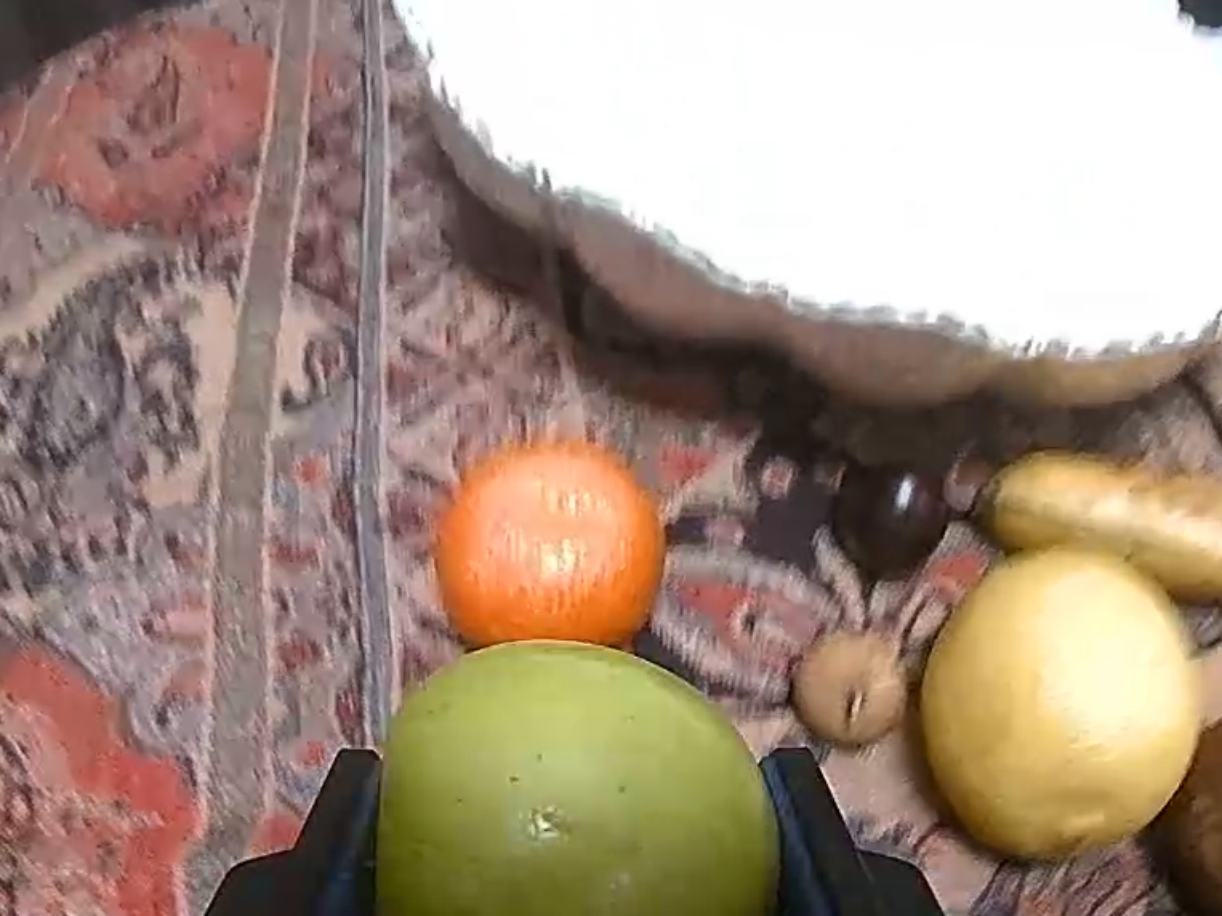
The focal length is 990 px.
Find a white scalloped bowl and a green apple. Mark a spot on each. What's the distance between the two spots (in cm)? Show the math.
White scalloped bowl: at (836, 111), depth ≈ 30.8 cm
Green apple: at (578, 833), depth ≈ 9.0 cm
Gap across the image ≈ 19.4 cm
Depth gap = 30.8 - 9.0 = 21.8 cm
Distance = √(gap across the image² + depth gap²) = √(19.4² + 21.8²) = 29.2 cm
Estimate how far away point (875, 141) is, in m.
0.300
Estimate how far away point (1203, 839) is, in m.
0.157
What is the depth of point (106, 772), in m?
0.187
